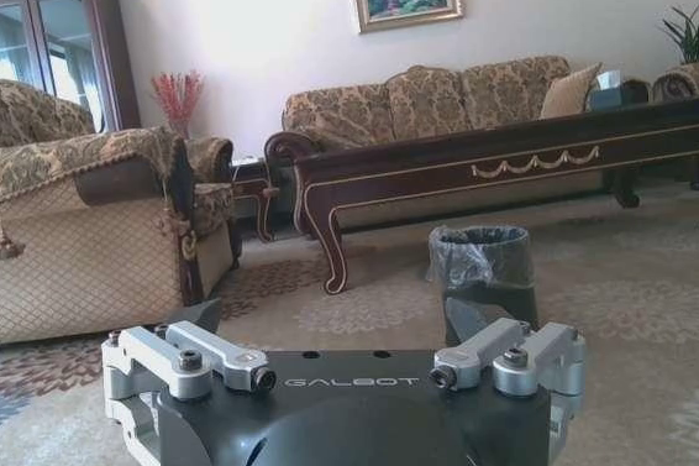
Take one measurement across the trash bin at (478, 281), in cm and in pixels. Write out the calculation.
Real size ~ 19.9 cm
Edge pixels: (441, 286), (532, 276)
Size in the image = sqrt((532 - 441)**2 + (286 - 276)**2) = 92 px
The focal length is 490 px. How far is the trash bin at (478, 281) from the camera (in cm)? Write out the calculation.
Depth = focal length * real size / size in the image = 490 * 19.9 / 92 = 106.0 cm
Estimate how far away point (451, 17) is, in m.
3.67
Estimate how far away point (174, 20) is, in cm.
370.8
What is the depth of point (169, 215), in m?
1.43
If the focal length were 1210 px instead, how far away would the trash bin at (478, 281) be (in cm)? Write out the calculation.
Depth = focal length * real size / size in the image = 1210 * 19.9 / 92 = 261.7 cm
